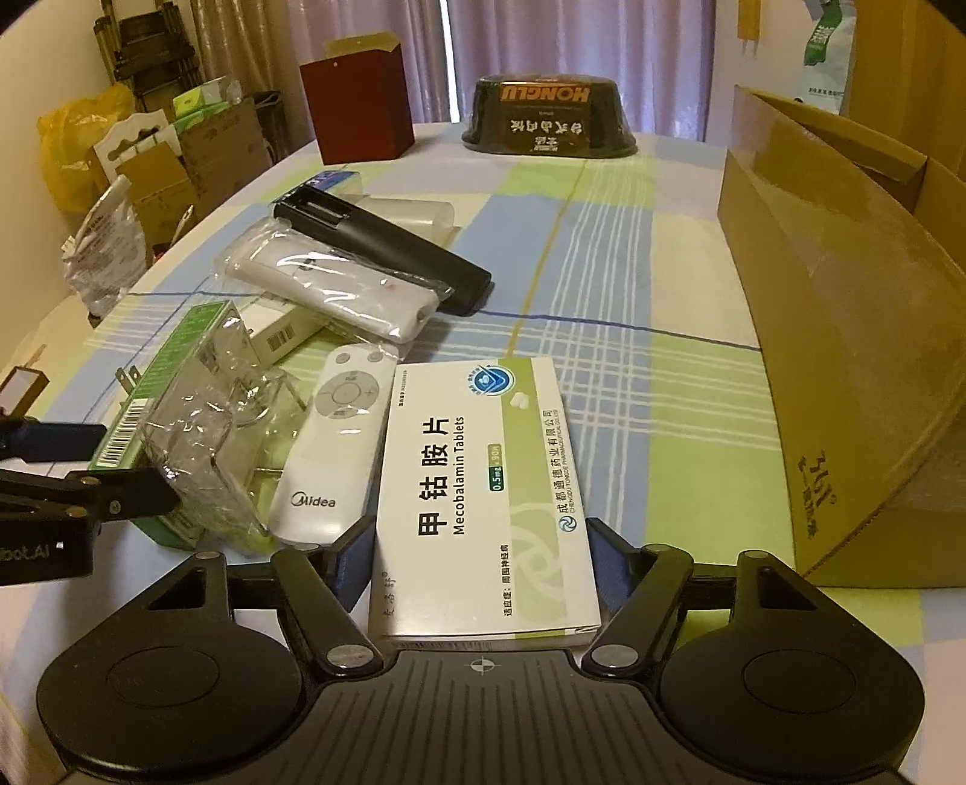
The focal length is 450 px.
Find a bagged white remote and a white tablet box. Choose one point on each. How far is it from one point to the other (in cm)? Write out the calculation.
Bagged white remote: at (332, 447), depth ≈ 18.5 cm
White tablet box: at (483, 483), depth ≈ 13.7 cm
Difference across the image ≈ 6.4 cm
Depth difference = 18.5 - 13.7 = 4.8 cm
Straight-line distance = √(difference across the image² + depth difference²) = √(6.4² + 4.8²) = 8.0 cm
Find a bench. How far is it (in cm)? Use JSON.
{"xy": [604, 254], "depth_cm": 29.5}
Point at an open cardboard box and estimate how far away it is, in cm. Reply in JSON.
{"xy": [846, 363], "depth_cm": 12.4}
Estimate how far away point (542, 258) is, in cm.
29.6
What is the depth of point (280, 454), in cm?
20.3
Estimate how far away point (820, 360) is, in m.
0.146
